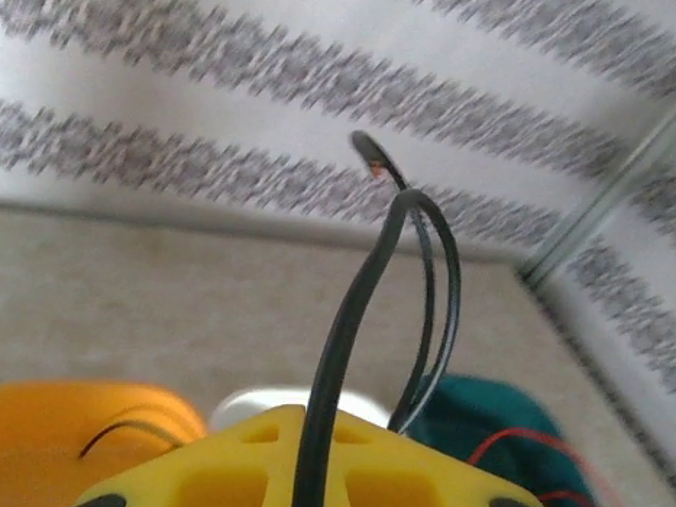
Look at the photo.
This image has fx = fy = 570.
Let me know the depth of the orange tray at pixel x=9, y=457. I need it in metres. 0.363 metres
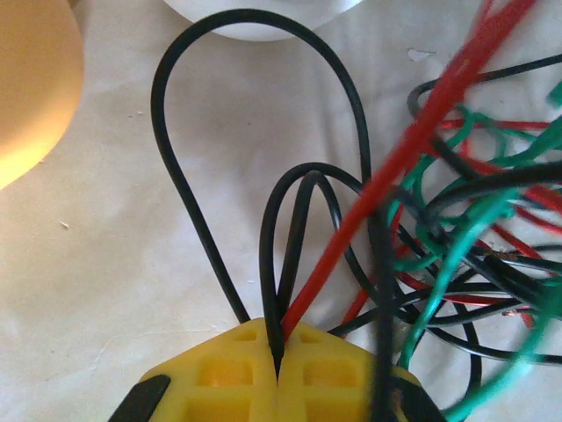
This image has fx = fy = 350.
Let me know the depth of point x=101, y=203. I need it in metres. 0.105 metres
